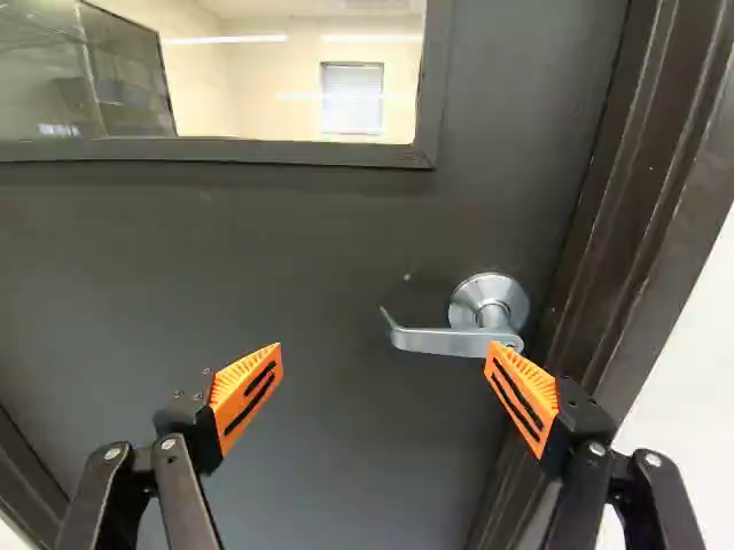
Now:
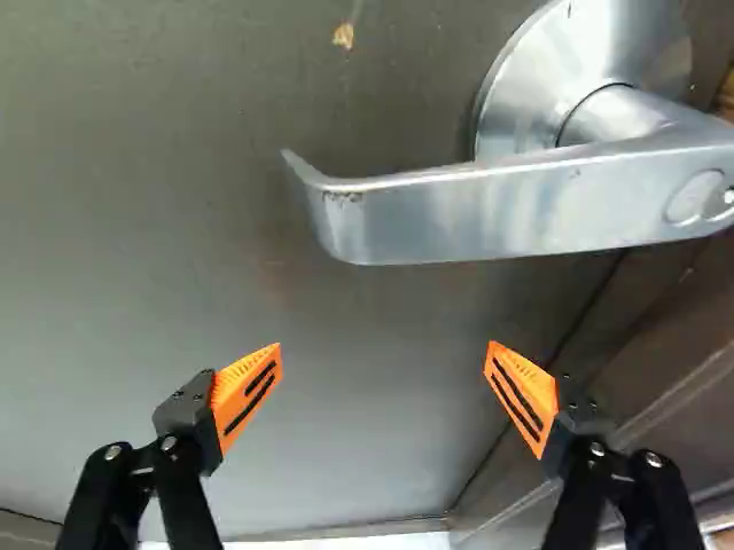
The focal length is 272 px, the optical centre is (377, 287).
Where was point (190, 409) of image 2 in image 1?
on the gripper
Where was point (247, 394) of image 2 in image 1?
on the gripper
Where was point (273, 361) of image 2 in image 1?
on the gripper
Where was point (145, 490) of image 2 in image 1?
on the gripper
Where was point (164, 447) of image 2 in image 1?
on the gripper
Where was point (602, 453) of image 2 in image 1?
on the gripper
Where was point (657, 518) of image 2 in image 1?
on the gripper
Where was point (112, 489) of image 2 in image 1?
on the gripper
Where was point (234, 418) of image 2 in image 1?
on the gripper
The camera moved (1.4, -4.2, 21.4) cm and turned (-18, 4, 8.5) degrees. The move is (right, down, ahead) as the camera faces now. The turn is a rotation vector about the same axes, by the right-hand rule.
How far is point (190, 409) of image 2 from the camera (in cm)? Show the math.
Same point in image 1: it moves with the camera, so can't triangulate
Depth by eye ~ 10.9 cm
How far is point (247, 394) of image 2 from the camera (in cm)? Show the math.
Same point in image 1: it moves with the camera, so can't triangulate
Depth by eye ~ 14.3 cm
